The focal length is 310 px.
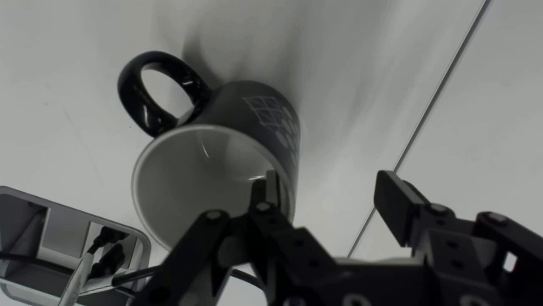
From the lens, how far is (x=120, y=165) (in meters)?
0.274

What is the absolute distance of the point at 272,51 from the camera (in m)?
0.221

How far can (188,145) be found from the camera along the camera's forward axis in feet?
0.779

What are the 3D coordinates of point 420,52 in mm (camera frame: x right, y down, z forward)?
(101, -68, 211)

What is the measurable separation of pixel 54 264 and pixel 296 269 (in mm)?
364

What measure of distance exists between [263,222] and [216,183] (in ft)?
0.461

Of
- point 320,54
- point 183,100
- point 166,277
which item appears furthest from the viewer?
point 183,100

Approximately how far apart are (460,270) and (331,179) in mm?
172

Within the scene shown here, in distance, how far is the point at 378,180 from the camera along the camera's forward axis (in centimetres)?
16.2

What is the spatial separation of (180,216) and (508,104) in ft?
0.777

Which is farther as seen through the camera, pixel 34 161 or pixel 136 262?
pixel 136 262

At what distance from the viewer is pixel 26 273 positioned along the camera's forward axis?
34.1cm

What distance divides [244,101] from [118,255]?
233 millimetres

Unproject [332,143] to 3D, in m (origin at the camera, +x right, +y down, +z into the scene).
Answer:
(0.048, -0.008, 0.245)

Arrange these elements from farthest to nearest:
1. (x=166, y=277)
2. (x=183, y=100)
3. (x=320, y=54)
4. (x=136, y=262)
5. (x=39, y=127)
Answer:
(x=136, y=262) → (x=39, y=127) → (x=183, y=100) → (x=320, y=54) → (x=166, y=277)

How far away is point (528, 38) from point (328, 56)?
12.7cm

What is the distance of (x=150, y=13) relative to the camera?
0.719ft

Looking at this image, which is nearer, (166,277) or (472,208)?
(166,277)

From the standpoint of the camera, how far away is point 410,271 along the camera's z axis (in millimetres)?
95

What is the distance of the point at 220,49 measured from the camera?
0.734 ft

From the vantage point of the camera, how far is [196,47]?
0.738 ft

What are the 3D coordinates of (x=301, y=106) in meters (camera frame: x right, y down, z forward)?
(0.023, -0.035, 0.234)

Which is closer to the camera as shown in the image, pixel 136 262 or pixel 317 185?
pixel 317 185
